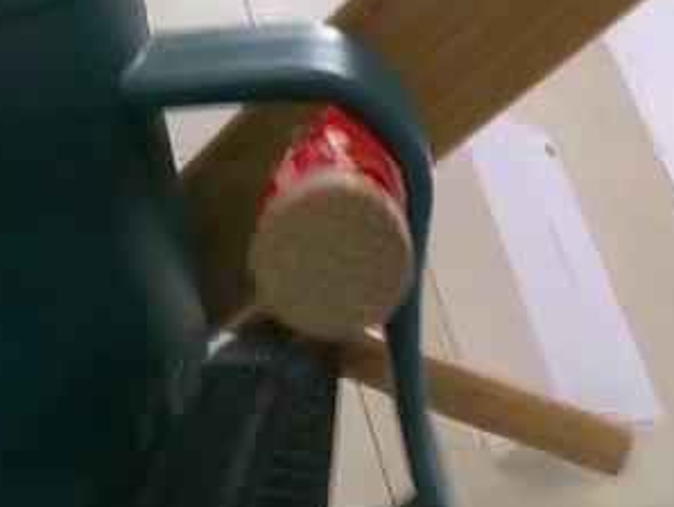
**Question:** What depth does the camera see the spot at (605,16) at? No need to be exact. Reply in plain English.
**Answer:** The spot at (605,16) sits 4 inches from the camera.

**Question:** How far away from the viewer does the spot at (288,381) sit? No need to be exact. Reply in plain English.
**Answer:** The spot at (288,381) is at a depth of 3 inches.

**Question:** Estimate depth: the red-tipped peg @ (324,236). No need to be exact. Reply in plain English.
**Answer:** The range from the camera to the red-tipped peg @ (324,236) is 3 inches.

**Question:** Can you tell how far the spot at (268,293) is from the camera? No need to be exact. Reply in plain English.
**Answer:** The distance between the lens and the spot at (268,293) is 3 inches.

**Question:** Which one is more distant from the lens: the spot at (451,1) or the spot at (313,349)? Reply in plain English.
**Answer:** Of the spot at (451,1) and the spot at (313,349), the camera is farther from the spot at (451,1).

